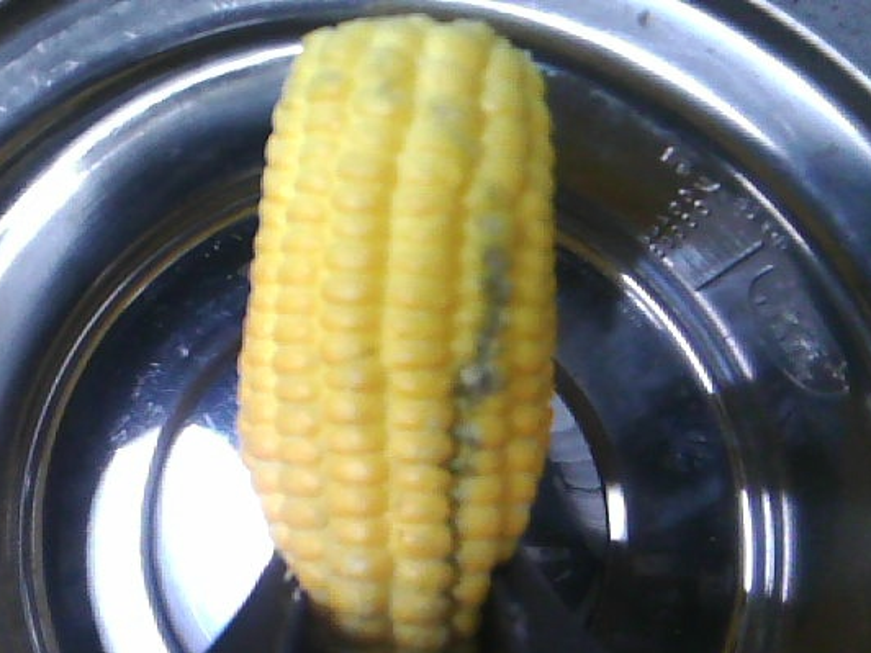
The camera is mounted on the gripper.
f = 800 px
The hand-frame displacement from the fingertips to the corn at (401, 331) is 2 mm right, 43 mm up and 10 mm back.
